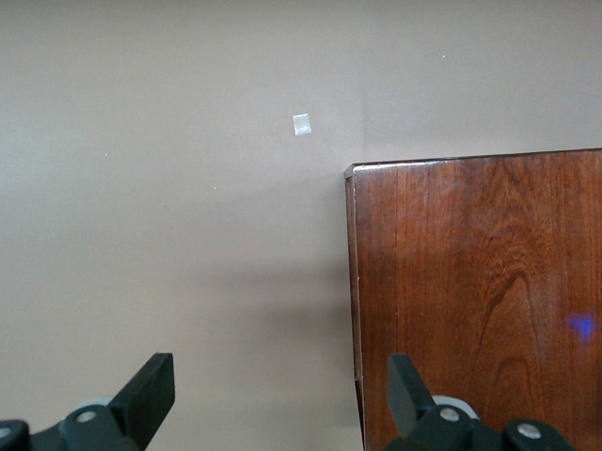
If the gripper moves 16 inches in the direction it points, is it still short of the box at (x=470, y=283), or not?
No.
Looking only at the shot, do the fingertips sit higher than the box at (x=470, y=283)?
No.
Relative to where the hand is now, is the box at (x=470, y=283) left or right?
right
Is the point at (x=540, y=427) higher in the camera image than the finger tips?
No.
